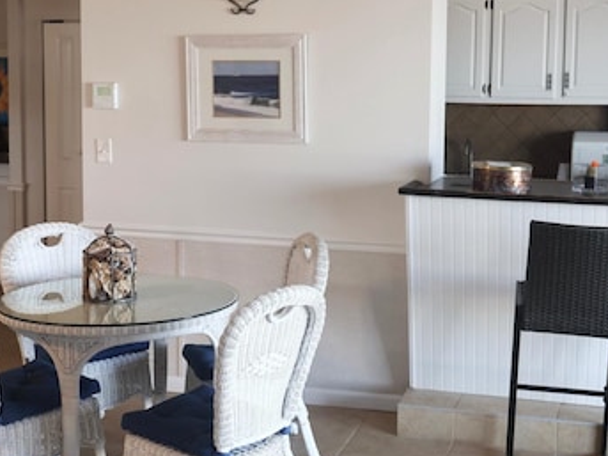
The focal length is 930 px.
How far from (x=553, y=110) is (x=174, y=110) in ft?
9.08

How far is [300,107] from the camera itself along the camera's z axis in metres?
4.20

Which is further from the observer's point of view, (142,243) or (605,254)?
(142,243)

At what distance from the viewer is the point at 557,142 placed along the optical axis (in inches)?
237

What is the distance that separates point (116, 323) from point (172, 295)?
0.42m

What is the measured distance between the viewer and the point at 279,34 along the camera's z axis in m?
4.19

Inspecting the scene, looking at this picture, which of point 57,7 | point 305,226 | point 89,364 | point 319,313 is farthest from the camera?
point 57,7

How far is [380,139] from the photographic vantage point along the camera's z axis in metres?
4.13

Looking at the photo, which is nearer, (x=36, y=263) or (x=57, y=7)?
(x=36, y=263)

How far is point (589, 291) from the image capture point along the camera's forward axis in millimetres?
3263

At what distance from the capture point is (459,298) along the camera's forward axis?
12.9ft

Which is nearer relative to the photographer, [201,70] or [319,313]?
[319,313]

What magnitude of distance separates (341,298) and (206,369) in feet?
3.25

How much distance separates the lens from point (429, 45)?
399 cm

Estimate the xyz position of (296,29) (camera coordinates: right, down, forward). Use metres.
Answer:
(-0.03, -0.90, 4.17)

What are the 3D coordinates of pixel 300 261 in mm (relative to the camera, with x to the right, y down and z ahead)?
(-12, 130, 3661)

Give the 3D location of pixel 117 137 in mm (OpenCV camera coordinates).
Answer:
(-895, -439, 4558)

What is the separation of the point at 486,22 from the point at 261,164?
6.77 ft

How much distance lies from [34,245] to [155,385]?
28.9 inches

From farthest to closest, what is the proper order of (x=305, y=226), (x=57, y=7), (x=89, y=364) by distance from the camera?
(x=57, y=7) → (x=305, y=226) → (x=89, y=364)

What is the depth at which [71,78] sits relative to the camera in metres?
6.18

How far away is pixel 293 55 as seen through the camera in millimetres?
4183

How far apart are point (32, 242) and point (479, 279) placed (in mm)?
1816
